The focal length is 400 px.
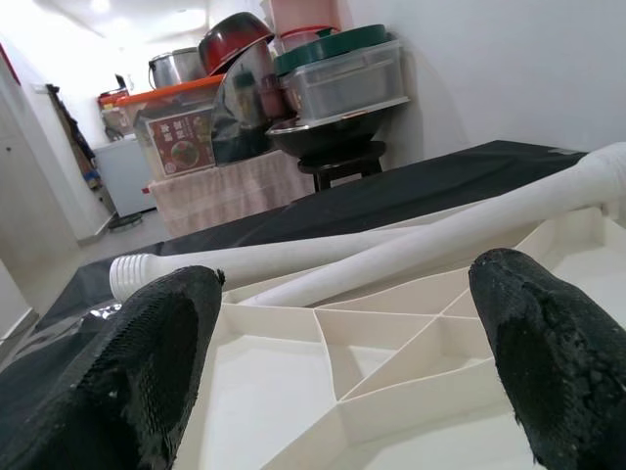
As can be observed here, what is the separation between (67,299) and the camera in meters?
0.519

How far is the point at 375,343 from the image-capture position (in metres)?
0.287

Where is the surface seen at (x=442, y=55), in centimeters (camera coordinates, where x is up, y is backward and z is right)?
(38.4, -86.1, 27.6)

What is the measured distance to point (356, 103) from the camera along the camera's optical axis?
99.3 centimetres

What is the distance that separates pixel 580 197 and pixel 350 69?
74.0 cm

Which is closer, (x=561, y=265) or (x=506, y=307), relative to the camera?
(x=506, y=307)

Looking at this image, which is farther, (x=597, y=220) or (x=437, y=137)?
(x=437, y=137)

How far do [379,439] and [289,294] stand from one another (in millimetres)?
147

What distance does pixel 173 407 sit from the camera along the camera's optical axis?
7.4cm

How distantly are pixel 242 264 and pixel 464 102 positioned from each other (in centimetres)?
68.5

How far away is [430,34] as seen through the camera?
878 mm

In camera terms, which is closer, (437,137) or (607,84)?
(607,84)

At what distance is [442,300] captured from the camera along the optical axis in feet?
0.995

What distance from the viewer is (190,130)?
1.251 m

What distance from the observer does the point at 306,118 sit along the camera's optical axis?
104.4cm

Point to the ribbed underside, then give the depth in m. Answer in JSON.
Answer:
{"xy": [323, 362], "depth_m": 0.284}

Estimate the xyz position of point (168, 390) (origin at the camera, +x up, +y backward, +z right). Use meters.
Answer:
(-0.029, -0.073, -0.027)

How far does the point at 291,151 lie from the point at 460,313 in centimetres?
86.5
